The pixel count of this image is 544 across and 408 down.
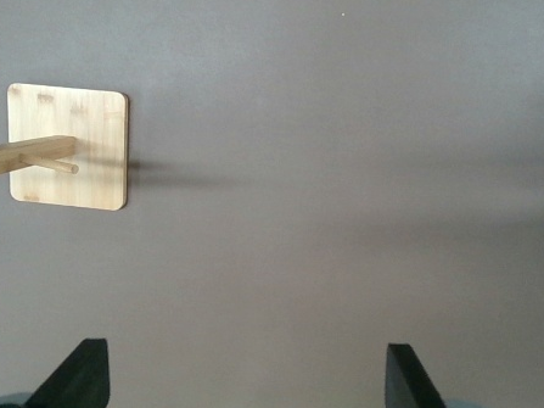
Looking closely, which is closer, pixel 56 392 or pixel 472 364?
pixel 56 392

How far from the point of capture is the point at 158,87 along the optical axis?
61.9 cm

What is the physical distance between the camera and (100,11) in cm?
60.3

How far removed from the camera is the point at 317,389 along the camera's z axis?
70.0 cm

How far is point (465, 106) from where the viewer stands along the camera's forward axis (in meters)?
0.599

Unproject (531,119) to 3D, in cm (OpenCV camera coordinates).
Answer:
(33.4, -10.8, 59.7)

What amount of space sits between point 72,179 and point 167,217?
0.138 m

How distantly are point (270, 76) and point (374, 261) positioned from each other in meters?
0.286

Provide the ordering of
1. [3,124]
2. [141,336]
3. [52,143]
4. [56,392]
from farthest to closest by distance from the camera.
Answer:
[141,336], [3,124], [52,143], [56,392]

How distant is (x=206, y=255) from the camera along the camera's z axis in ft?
2.184

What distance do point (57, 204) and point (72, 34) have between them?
22.8 cm

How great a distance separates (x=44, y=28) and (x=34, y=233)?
0.925 feet

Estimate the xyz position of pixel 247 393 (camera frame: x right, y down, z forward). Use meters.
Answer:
(-0.036, 0.283, 0.709)

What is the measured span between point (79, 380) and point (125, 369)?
2.095 feet

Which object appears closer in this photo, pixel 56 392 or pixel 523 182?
pixel 56 392

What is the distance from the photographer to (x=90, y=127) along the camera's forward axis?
62.7 cm

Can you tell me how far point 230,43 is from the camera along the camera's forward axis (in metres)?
0.601

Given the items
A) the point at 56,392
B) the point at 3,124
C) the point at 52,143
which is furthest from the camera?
the point at 3,124

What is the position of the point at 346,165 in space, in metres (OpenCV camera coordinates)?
(0.099, -0.052, 0.625)

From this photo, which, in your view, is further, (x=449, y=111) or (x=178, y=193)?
(x=178, y=193)

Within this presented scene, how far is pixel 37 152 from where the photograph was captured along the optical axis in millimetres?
540

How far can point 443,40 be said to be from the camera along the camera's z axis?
583 millimetres

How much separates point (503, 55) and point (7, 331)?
31.36 inches
